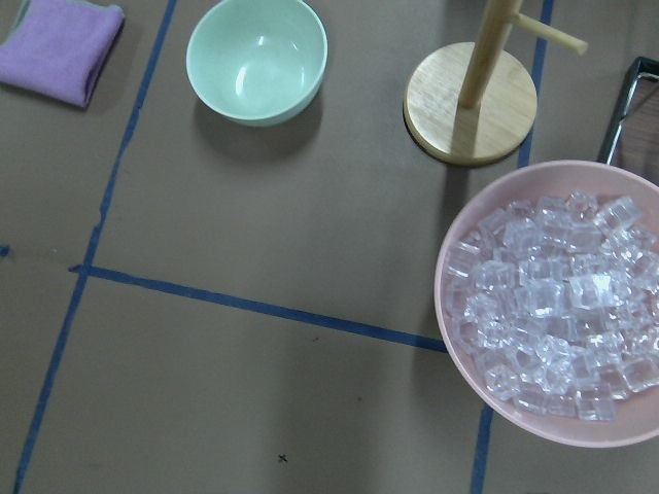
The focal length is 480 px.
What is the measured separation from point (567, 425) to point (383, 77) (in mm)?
360

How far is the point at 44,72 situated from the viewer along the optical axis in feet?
1.674

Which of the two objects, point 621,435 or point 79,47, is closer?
point 621,435

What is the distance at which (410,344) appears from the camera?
17.12 inches

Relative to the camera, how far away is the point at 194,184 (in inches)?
19.21

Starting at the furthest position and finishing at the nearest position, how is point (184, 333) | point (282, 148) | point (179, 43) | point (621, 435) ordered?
1. point (179, 43)
2. point (282, 148)
3. point (184, 333)
4. point (621, 435)

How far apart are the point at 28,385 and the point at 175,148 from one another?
0.272 metres

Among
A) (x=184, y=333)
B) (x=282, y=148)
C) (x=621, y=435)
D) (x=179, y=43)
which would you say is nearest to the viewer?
(x=621, y=435)

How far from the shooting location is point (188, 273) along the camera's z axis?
46.8cm

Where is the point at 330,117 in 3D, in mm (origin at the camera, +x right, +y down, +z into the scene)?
(-1, -132, 491)

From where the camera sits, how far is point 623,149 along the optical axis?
45.3cm

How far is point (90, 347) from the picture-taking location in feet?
1.507

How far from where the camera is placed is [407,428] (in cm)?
42.0

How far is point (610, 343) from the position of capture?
0.363 m

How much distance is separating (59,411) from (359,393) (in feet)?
0.932

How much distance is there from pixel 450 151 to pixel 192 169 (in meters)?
0.262

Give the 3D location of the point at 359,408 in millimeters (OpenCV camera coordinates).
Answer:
(26, 146, 427)

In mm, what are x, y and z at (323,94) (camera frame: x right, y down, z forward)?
(-7, -158, 497)

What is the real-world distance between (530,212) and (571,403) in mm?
152

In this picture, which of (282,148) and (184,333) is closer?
(184,333)

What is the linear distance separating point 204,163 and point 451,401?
1.095 feet

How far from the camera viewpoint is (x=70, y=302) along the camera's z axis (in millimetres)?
471
